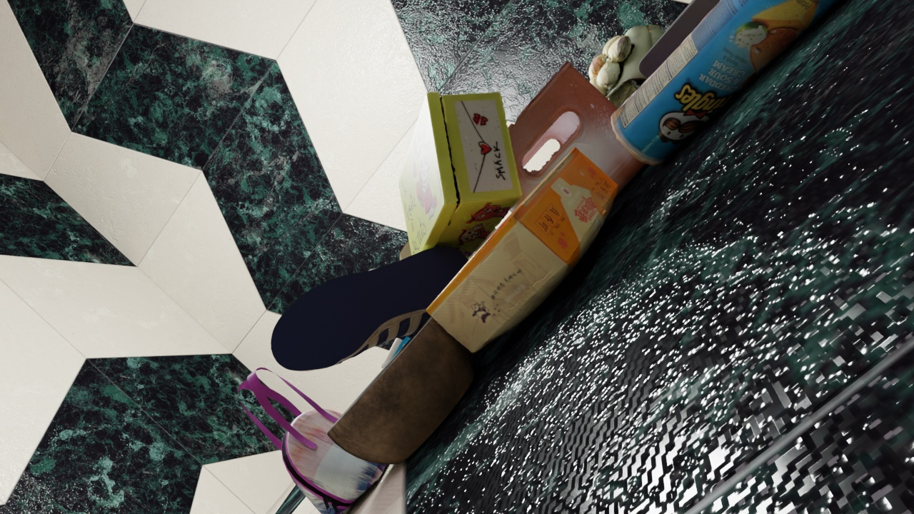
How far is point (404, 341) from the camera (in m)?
0.84
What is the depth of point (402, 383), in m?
0.61
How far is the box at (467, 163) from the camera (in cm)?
72.2
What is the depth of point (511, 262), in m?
0.61
